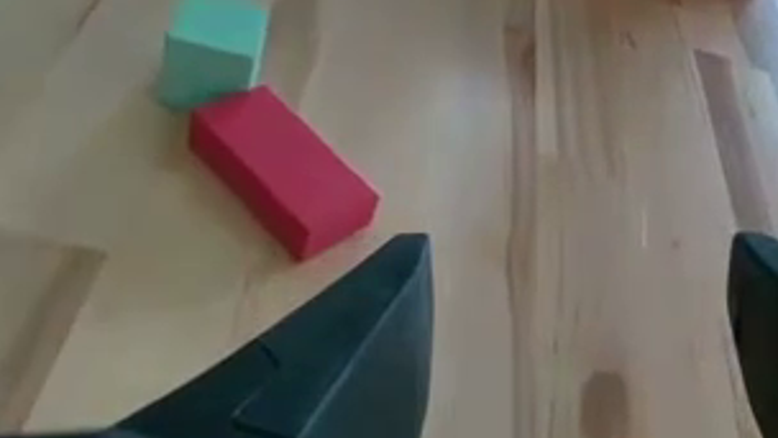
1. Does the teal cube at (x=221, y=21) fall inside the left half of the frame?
Yes
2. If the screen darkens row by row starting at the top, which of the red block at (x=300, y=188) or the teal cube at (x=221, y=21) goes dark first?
The teal cube
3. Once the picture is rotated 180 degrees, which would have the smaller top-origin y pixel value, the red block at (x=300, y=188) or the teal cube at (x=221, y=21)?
The red block
